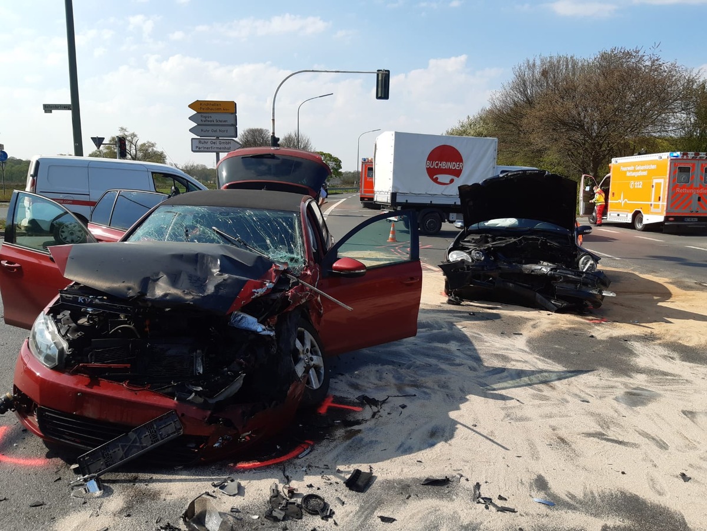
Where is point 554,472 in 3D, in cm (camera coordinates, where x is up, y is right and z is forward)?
(-125, 122, 337)

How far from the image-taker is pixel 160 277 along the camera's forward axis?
3.30 metres

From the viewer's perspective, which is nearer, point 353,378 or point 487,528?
point 487,528

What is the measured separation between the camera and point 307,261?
4473mm

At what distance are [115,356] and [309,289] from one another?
1.39 metres

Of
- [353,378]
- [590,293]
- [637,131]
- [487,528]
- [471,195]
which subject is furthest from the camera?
[637,131]

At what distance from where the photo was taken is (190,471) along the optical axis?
126 inches

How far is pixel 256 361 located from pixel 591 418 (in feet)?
8.56

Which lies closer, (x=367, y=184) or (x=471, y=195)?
(x=471, y=195)

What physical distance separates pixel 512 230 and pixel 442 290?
1.49 meters

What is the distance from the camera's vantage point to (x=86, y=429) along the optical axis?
122 inches

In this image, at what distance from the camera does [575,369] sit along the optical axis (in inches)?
214

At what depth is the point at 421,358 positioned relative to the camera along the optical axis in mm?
5559

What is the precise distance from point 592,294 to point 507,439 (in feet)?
14.3

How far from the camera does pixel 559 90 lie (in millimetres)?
33844

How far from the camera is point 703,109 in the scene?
101 feet

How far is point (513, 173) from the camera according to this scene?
830 cm

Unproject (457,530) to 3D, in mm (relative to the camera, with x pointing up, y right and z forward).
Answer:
(-1321, 518, 2764)

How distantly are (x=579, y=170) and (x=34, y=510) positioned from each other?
36.7 metres

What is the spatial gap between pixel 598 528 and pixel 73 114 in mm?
14461

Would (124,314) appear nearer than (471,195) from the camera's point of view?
Yes

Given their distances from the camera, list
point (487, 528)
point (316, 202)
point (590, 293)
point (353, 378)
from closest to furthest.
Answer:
point (487, 528), point (353, 378), point (316, 202), point (590, 293)

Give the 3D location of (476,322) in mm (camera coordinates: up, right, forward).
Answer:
(-744, 1616, 7297)
